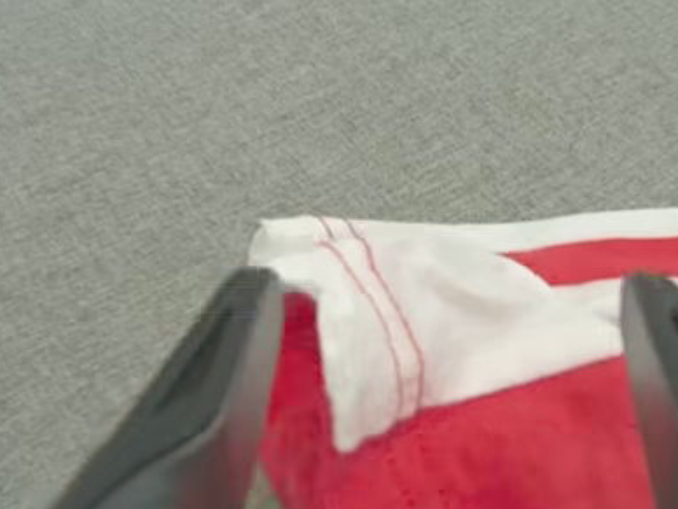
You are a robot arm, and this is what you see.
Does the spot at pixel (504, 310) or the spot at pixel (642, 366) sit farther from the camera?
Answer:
The spot at pixel (504, 310) is deeper.
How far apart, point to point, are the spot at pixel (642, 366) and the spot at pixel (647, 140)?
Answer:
They're about 129 millimetres apart.
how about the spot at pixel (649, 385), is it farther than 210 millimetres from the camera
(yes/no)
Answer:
no
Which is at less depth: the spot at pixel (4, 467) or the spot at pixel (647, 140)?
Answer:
The spot at pixel (4, 467) is nearer the lens.
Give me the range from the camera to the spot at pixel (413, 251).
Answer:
136 millimetres, roughly.
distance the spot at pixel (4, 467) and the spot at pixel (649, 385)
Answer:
Best guess: 116 millimetres.
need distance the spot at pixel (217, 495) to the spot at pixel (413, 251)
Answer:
It's about 62 millimetres.
